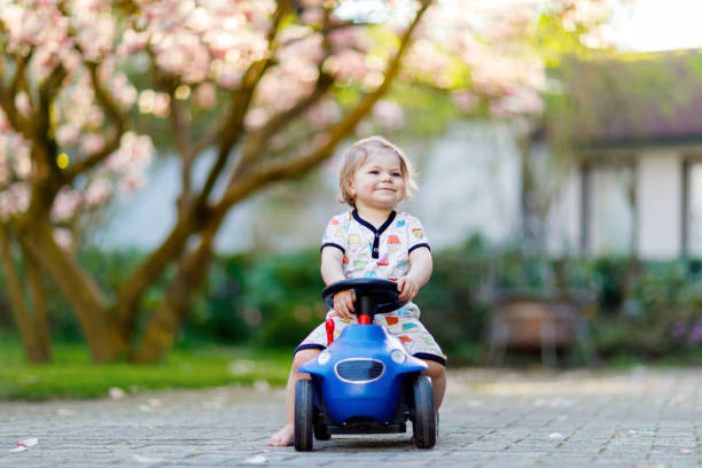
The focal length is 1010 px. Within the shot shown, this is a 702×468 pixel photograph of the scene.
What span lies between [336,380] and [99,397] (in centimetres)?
408

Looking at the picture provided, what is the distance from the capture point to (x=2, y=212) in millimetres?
10750

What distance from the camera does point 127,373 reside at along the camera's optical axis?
342 inches

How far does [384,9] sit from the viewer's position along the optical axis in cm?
907

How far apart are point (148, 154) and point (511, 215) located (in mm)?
8402

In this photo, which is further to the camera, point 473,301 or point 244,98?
point 473,301

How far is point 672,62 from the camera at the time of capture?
50.0 feet

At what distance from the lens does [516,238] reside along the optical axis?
15805mm

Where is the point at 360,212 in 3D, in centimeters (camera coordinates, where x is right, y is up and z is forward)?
(4, 10, 464)

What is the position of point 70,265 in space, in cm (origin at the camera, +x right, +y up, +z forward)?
(-284, -32, 1025)

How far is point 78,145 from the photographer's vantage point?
13.1 m

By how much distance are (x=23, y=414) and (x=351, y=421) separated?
121 inches

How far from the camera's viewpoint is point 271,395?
8.35 meters

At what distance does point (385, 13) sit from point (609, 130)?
8.00 m

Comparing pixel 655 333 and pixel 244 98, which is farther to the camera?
pixel 655 333

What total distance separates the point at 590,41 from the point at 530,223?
8.37 meters

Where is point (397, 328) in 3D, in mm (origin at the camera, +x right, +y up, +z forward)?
(206, -419, 4480)

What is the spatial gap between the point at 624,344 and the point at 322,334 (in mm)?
9771

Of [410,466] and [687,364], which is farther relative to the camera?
[687,364]

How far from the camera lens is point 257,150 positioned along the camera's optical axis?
1108cm

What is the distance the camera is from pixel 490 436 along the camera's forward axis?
4848mm

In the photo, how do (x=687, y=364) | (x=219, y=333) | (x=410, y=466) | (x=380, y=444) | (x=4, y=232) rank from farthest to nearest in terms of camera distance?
(x=219, y=333), (x=687, y=364), (x=4, y=232), (x=380, y=444), (x=410, y=466)

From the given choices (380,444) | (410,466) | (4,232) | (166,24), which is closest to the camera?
(410,466)
